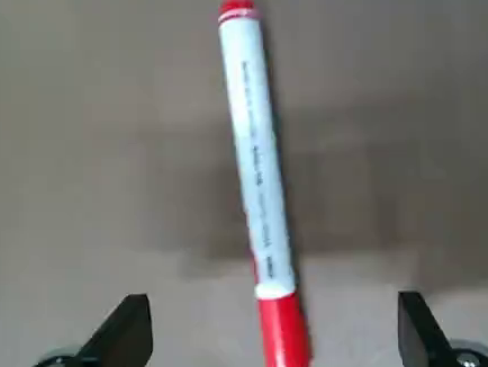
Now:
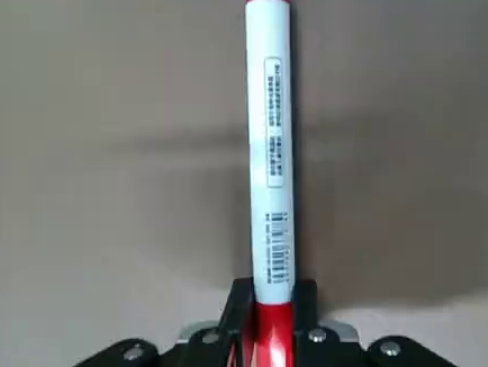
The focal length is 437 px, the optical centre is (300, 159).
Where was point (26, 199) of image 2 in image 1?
[20, 211]
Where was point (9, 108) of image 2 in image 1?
[3, 128]
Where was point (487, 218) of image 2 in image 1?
[432, 214]
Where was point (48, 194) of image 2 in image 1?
[40, 205]
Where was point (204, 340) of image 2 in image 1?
on the gripper
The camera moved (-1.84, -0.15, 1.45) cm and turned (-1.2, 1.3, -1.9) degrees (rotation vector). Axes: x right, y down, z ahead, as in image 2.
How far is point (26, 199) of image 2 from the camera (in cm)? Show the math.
Match in image 1: (20, 211)
Lens distortion: small
With the camera's turn undone = (20, 211) rotated by (1.2, -1.3, 1.9) degrees = (5, 193)
Shift in x = 5 - 26 = -21 px
Pixels from centre = 5 - 300 = -295 px
Depth = (focal length · move right - pixels from centre · move ahead) / shift = (437 · (-1.84) - (-295) · 1.45) / (-21) = (-804.08 - (-427.75)) / (-21) = -376.33 / (-21) = 17.9 cm
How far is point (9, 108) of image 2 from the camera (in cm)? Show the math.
Match in image 1: (3, 128)
Lens distortion: small
With the camera's turn undone = (3, 128) rotated by (1.2, -1.3, 1.9) degrees = (-11, 108)
Shift in x = -11 - 9 = -20 px
Pixels from centre = -11 - 300 = -311 px
Depth = (focal length · move right - pixels from centre · move ahead) / shift = (437 · (-1.84) - (-311) · 1.45) / (-20) = (-804.08 - (-450.95)) / (-20) = -353.13 / (-20) = 17.7 cm
